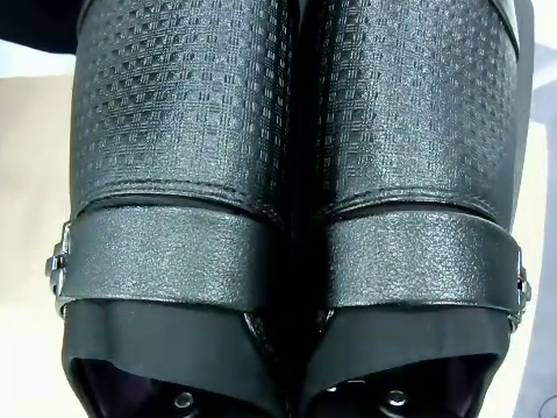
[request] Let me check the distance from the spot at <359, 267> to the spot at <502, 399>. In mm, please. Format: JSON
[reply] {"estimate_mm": 303}
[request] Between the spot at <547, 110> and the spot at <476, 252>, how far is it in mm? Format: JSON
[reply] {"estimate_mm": 1373}
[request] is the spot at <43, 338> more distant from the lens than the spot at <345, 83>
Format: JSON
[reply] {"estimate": true}
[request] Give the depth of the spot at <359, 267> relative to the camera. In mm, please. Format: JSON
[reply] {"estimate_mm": 97}
